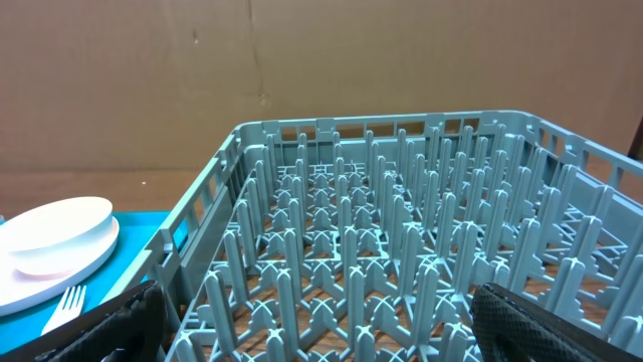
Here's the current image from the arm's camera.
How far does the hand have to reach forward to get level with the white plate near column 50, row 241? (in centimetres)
23.2 centimetres in the pointing direction.

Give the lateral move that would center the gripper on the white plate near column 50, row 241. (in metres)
My estimate is 0.308 metres to the left.

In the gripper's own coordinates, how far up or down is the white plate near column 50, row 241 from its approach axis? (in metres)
You'd move 0.147 metres down.

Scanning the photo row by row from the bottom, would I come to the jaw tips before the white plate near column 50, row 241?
Yes.

